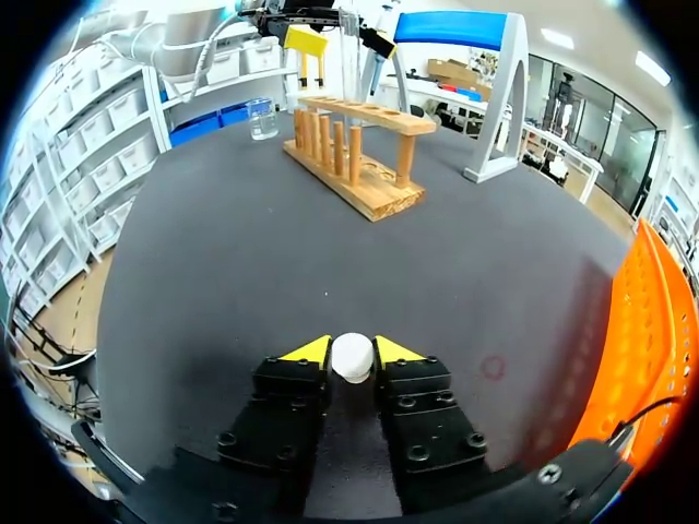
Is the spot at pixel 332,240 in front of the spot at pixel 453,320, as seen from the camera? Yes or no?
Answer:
No.
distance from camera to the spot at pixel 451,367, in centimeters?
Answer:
~11.4 cm.
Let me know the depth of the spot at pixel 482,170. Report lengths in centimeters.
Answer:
~26.0 cm.
